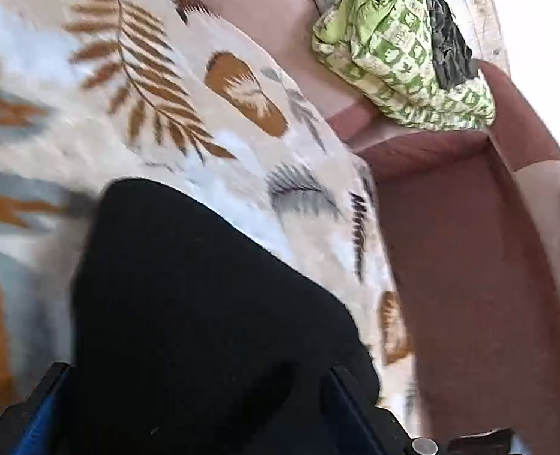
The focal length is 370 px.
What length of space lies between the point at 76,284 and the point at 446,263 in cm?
75.9

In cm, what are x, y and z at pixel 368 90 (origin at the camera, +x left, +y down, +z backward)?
(-16.9, -24.8, -62.9)

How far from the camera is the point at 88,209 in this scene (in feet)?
0.444

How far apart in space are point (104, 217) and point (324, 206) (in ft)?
1.044

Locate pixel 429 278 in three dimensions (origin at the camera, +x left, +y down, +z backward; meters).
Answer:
(-0.320, 0.096, -0.735)

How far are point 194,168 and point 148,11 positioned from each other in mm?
164

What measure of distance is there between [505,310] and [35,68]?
791 mm

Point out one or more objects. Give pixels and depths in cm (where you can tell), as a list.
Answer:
- green patterned cushion (402, 42): 52.3 cm
- pants (204, 415)

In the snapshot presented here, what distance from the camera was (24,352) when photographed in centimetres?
8.8

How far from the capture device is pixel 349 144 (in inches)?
32.17

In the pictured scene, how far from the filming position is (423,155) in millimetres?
830

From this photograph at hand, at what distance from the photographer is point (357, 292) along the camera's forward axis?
1.430 ft

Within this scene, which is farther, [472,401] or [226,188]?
[472,401]

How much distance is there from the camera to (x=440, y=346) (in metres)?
0.655

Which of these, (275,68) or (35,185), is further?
(275,68)

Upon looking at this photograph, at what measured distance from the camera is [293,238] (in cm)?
32.7

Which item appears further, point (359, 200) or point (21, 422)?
point (359, 200)

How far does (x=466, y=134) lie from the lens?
2.541 feet
